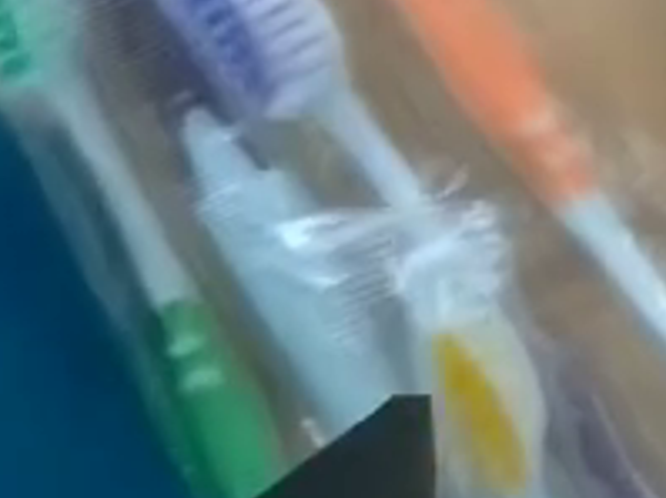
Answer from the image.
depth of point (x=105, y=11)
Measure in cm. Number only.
14.4
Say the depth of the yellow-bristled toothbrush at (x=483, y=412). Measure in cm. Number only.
15.4
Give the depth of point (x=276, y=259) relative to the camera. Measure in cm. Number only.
15.2
